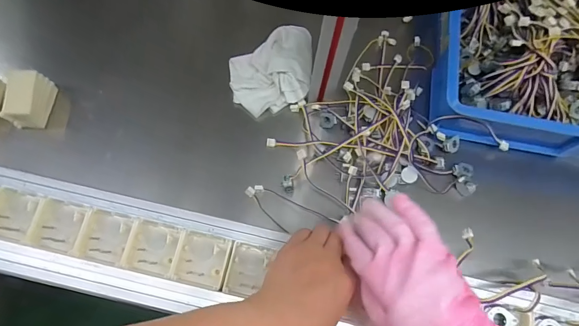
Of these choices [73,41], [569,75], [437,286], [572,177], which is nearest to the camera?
[437,286]

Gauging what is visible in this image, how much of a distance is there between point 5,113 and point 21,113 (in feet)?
0.114

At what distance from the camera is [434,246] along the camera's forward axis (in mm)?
281

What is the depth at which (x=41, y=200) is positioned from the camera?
0.358 m

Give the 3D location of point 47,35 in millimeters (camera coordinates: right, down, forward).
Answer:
(-943, -496, 1361)

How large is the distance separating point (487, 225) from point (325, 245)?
18.21 inches

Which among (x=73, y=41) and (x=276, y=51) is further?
(x=73, y=41)

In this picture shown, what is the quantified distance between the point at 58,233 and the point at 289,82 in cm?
37.3

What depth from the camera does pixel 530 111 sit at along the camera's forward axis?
0.529 metres

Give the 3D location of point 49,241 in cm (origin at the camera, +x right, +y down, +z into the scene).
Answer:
(-24.2, 7.9, 35.3)

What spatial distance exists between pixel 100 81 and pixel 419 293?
73.27 inches

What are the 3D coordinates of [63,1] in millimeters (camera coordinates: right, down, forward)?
(-922, -658, 1423)

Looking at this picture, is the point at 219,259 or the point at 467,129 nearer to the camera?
the point at 219,259

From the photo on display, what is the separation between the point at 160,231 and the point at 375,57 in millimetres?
479

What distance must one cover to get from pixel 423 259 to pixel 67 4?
5.655 feet

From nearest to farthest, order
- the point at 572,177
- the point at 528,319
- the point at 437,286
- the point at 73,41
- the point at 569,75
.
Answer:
the point at 437,286 → the point at 528,319 → the point at 569,75 → the point at 572,177 → the point at 73,41

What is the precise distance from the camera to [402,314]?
0.268 m

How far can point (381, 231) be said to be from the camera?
0.968 feet

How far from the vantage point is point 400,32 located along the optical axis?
64.1 centimetres

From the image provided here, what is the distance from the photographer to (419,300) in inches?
10.32

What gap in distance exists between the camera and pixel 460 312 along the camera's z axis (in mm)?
265

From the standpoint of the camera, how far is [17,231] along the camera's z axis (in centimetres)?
35.7
